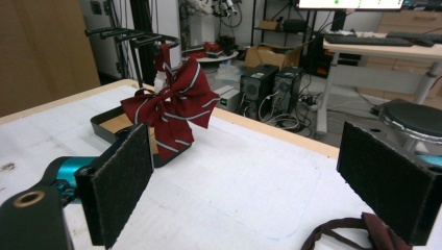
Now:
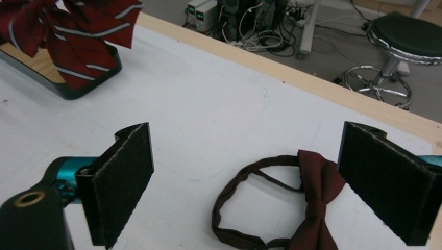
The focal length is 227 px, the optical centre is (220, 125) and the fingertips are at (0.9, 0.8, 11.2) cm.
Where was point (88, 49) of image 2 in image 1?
[179, 128]
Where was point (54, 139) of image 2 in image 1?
[147, 200]
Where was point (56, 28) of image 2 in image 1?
[164, 114]
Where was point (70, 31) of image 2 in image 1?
[171, 116]
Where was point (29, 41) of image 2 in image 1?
[145, 122]
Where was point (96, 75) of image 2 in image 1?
[180, 148]
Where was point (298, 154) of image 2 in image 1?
[362, 216]
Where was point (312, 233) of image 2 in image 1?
out of view
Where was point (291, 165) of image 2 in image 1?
[356, 227]
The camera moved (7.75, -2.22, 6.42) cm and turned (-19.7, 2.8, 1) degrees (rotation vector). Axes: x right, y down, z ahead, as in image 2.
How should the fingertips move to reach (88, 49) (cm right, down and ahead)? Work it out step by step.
Match in image 1: (179, 128)
Lens distortion: small
Corrected for the turn = (179, 128) rotated by (19.7, -2.8, -1) degrees = (164, 48)
Disparity in x = 164 - 88 = 76 px
Pixels from centre = 164 - 220 = -56 px
Depth = (focal length · move right - pixels from centre · move ahead) / disparity = (227 · 7.75 - (-56) · 6.42) / 76 = (1759.25 - (-359.52)) / 76 = 2118.77 / 76 = 27.9 cm
Right of the camera ≈ -16.5 cm
Down from the camera ≈ -9.4 cm
Offset = (right, down, depth) - fingertips = (-16.5, -9.4, 27.9) - (0.9, 0.8, 11.2) = (-17.4, -10.2, 16.7) cm
Between the fingers? no
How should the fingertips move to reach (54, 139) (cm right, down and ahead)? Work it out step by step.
Match in image 1: (147, 200)
Lens distortion: small
Corrected for the turn = (147, 200) rotated by (19.7, -2.8, -1) degrees = (139, 121)
Disparity in x = 139 - 54 = 85 px
Pixels from centre = 139 - 220 = -81 px
Depth = (focal length · move right - pixels from centre · move ahead) / disparity = (227 · 7.75 - (-81) · 6.42) / 85 = (1759.25 - (-520.02)) / 85 = 2279.27 / 85 = 26.8 cm
Right of the camera ≈ -19.8 cm
Down from the camera ≈ 1.7 cm
Offset = (right, down, depth) - fingertips = (-19.8, 1.7, 26.8) - (0.9, 0.8, 11.2) = (-20.7, 0.9, 15.6) cm
Between the fingers? no
